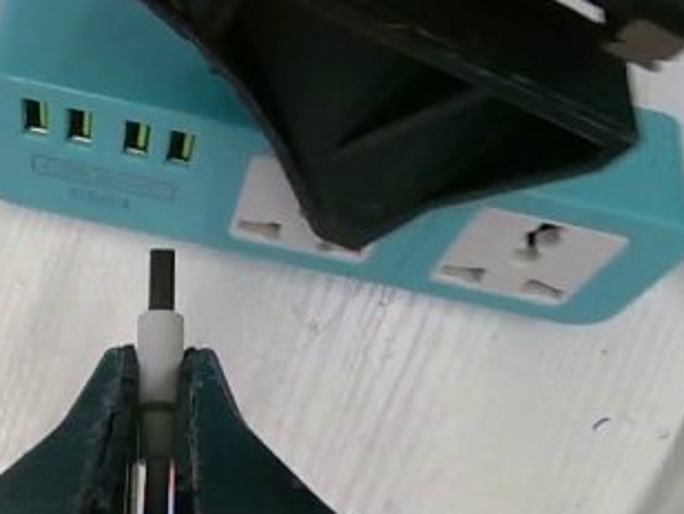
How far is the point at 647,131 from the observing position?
194mm

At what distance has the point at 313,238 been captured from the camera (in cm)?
20.2

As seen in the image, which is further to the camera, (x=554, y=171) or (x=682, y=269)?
(x=682, y=269)

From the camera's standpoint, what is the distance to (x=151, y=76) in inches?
6.82

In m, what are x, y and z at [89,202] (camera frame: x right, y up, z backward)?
(-0.059, 0.013, -0.196)

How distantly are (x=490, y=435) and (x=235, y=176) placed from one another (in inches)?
4.24

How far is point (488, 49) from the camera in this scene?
11.7 centimetres

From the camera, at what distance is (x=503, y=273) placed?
20.6 cm

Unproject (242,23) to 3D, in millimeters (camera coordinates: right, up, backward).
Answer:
(-16, 36, -132)

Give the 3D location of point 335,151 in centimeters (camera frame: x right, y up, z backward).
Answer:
(-0.2, 1.9, -15.9)

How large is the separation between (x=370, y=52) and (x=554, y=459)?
0.15m

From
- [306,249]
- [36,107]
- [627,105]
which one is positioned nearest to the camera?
[627,105]

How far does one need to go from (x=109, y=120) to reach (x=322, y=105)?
50mm

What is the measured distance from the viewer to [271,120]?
5.88 inches

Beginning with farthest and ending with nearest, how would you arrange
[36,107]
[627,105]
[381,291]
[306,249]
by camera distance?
[381,291], [306,249], [36,107], [627,105]

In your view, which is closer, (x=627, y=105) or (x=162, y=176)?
(x=627, y=105)

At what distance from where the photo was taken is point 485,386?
24.2cm

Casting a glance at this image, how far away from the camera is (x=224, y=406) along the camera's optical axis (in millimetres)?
113

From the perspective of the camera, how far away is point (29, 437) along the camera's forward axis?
0.720 feet

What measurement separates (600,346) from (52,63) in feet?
0.54

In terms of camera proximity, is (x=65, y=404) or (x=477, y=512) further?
(x=477, y=512)

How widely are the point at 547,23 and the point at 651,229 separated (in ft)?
0.25
